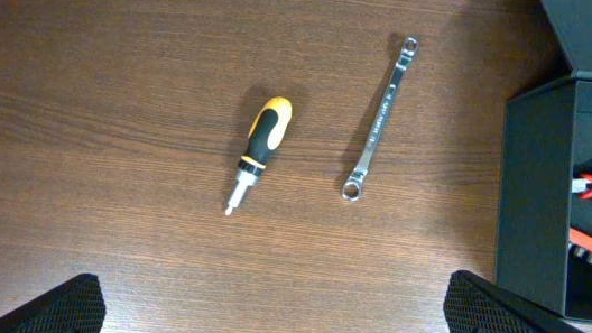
In the photo, the silver wrench at (351, 190) is found to the right of the gripper.
To be in line with the yellow-and-black screwdriver at (271, 121), the fingertips should slide 0.004 meters left.
Along the gripper's pointing direction, the yellow-and-black screwdriver at (271, 121) lies ahead of the fingertips by 0.238 meters.
Looking through the camera, the silver wrench at (351, 190) is about 0.350 meters away.
